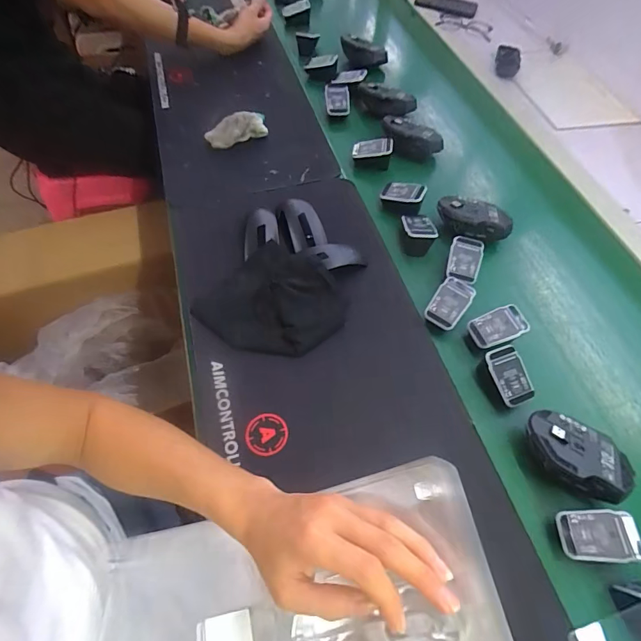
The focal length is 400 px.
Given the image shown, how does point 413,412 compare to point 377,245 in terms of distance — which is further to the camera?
point 377,245

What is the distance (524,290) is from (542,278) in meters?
0.041

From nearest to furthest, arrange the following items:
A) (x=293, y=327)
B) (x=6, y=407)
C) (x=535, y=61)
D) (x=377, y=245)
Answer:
(x=6, y=407) < (x=293, y=327) < (x=377, y=245) < (x=535, y=61)

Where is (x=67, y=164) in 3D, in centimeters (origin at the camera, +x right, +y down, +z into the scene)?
(-67.3, -41.5, 107.6)

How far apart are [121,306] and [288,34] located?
2.570 ft

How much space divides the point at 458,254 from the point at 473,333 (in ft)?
0.411

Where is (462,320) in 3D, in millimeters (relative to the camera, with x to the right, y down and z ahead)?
(189, 0, 539)

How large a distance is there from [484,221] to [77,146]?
1.047 m

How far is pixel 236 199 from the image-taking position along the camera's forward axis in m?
0.681

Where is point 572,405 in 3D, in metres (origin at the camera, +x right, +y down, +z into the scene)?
(0.315, 0.107, 0.505)

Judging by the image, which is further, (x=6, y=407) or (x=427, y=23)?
(x=427, y=23)

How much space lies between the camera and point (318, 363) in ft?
1.712

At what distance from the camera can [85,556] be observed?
38.7 cm

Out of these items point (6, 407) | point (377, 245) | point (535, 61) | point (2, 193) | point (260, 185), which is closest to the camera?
point (6, 407)

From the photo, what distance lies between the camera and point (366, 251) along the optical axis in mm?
602

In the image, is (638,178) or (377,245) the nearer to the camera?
(377,245)

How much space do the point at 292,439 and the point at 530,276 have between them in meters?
0.426

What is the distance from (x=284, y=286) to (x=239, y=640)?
37.5 centimetres

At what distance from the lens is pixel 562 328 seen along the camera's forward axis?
568 mm

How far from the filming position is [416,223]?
613 millimetres

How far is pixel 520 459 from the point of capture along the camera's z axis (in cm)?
47.9

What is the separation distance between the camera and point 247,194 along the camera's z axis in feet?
2.259

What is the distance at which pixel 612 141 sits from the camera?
79.5 centimetres
